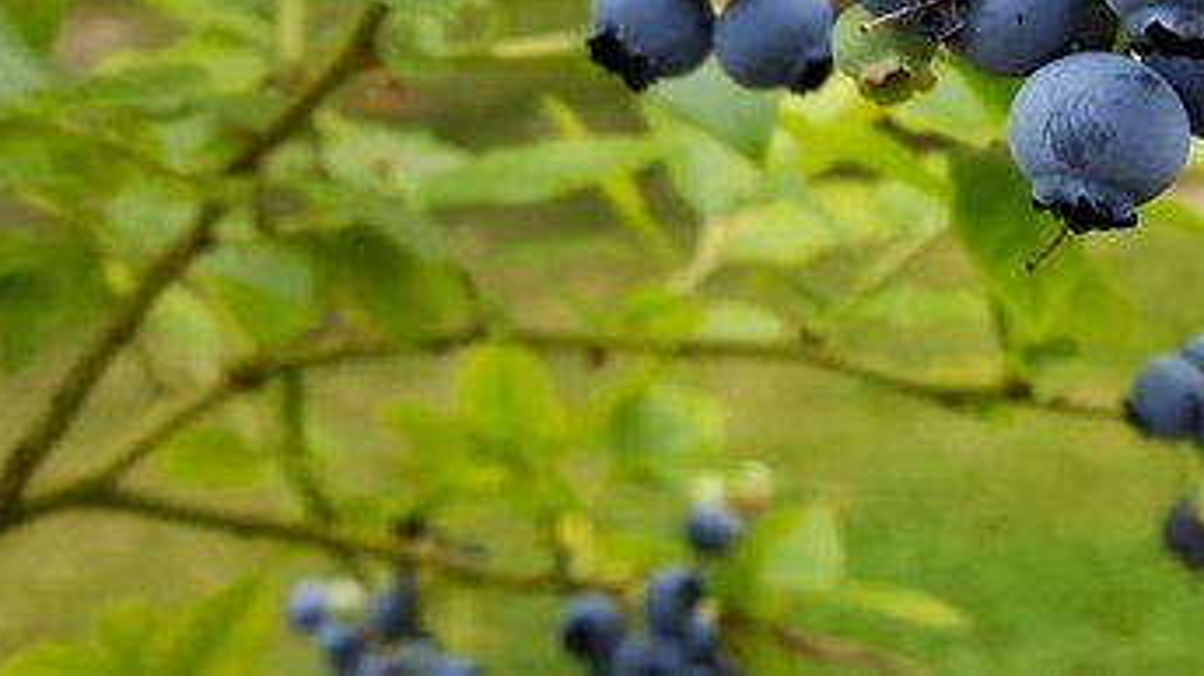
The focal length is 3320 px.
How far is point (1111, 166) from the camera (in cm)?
23.6
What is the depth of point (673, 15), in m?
0.297
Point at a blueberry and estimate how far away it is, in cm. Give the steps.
Pixel: (1097, 138)
Opposite edges: (1009, 110), (1184, 162)
Size in pixels = sqrt((1184 - 1009)^2 + (162 - 110)^2) = 183 px
Real size: about 1.3 cm
Depth = focal length * real size / size in pixels = 3320 * 1.3 / 183 = 23.6 cm
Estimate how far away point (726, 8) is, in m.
0.297
